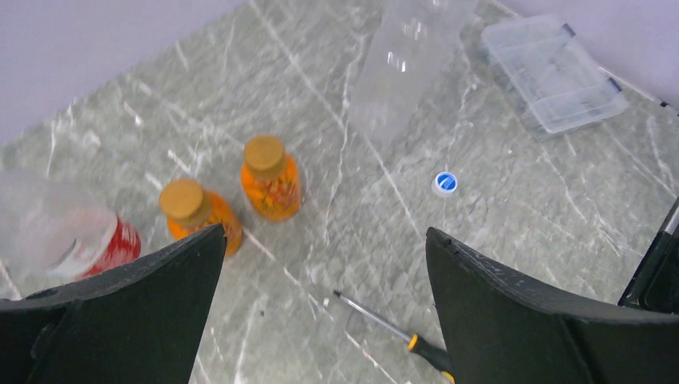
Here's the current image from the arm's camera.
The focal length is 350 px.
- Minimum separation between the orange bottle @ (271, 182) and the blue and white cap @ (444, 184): 175 mm
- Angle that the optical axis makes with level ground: 65°
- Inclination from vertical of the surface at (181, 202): 88°
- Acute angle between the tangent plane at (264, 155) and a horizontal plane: 3°
